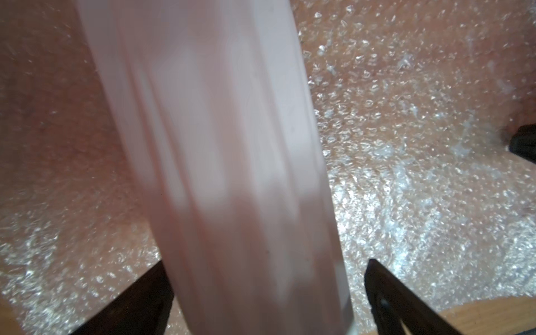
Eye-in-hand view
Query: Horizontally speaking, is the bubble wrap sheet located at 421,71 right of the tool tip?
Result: yes
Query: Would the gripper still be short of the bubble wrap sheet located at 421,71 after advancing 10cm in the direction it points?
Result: no
